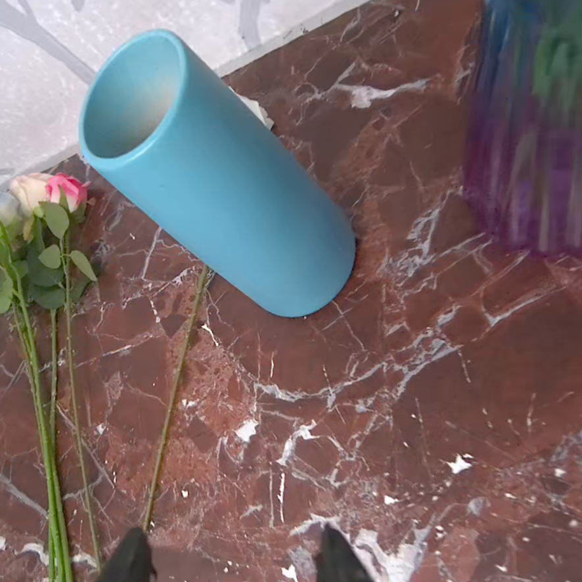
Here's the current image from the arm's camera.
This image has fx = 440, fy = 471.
Q: A rangefinder aimed at the bouquet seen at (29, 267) accidentally measured the blue cylinder seen at (174, 138) instead. Is the resulting reading for the bouquet too low or too high?
A) too low
B) too high
A: A) too low
Q: If a bug swapped left and right in a detector, which object would it wrongly call the right one, the blue cylinder seen at (174, 138) or the bouquet?
A) the blue cylinder
B) the bouquet
A: B) the bouquet
Q: With x counting up from the image's left edge, would assigning the blue cylinder seen at (174, 138)'s x to the bouquet by mistake give an x that is too large or too small?
A) too large
B) too small
A: A) too large
